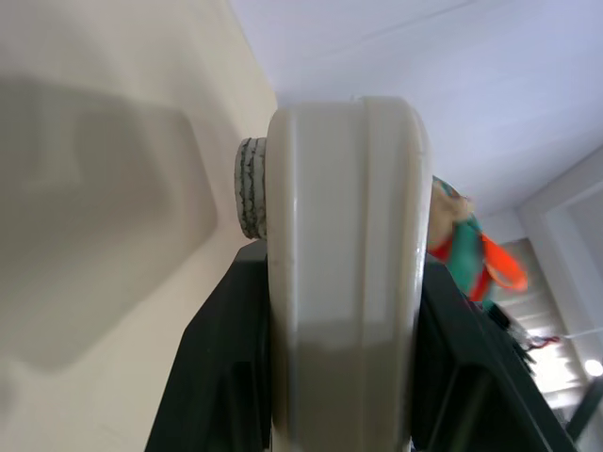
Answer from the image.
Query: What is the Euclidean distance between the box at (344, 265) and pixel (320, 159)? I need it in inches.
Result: approx 0.7 inches
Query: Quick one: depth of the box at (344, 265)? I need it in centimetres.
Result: Maybe 6.3 centimetres.
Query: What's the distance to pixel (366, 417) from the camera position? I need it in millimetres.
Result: Around 65 millimetres.
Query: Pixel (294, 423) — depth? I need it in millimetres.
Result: Roughly 66 millimetres from the viewpoint.
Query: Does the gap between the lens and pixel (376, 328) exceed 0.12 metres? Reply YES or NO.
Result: NO.
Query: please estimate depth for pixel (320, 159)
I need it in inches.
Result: 2.5 inches from the camera.
